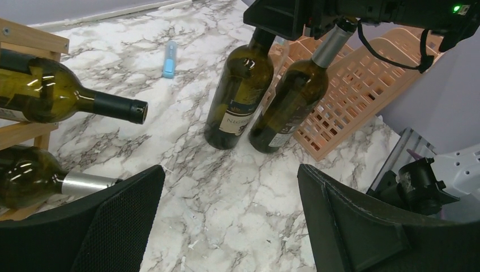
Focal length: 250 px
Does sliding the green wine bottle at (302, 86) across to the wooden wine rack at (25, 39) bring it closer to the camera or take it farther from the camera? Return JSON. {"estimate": "closer"}
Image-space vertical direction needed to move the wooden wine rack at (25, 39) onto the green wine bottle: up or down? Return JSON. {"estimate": "down"}
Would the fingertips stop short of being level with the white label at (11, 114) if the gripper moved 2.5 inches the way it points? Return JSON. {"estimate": true}
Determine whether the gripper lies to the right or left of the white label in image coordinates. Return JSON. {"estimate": "right"}
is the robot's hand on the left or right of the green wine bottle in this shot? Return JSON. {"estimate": "left"}
